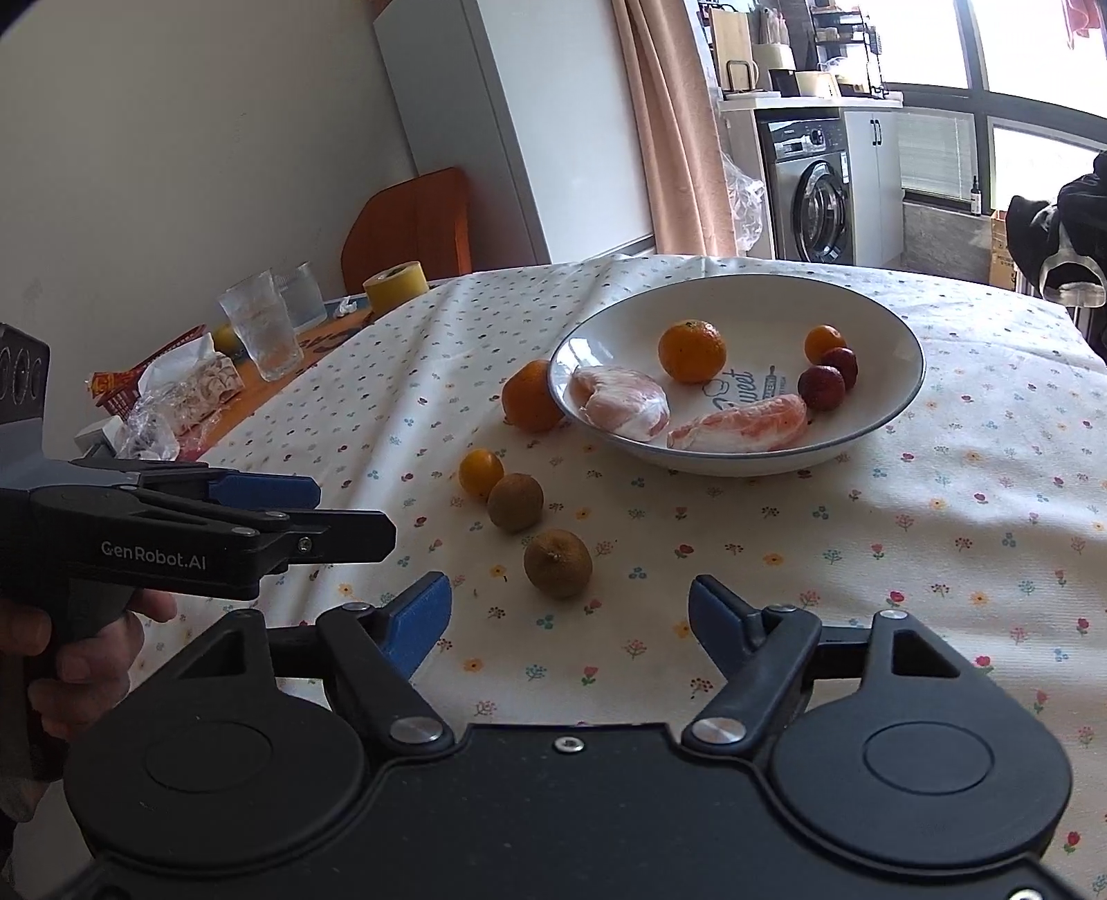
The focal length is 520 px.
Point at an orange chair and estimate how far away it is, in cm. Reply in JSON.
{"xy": [407, 221], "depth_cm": 117.5}
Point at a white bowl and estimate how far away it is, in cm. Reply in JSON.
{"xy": [893, 334], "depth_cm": 24.2}
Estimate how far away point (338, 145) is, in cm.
112.8
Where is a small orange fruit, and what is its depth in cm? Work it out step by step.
Pixel: (481, 471)
Endpoints: (466, 493), (492, 453)
Apparent span = √((492 − 466)² + (493 − 453)²) = 48 px
Real span ≈ 2.5 cm
Distance = focal length × real span ÷ apparent span = 520 × 2.5 ÷ 48 = 27.1 cm
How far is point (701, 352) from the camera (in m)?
0.280
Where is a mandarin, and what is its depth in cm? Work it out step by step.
Pixel: (691, 352)
Endpoints: (670, 327), (714, 376)
Apparent span = √((714 − 670)² + (376 − 327)²) = 66 px
Real span ≈ 3.8 cm
Distance = focal length × real span ÷ apparent span = 520 × 3.8 ÷ 66 = 29.9 cm
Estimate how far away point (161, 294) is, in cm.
96.9
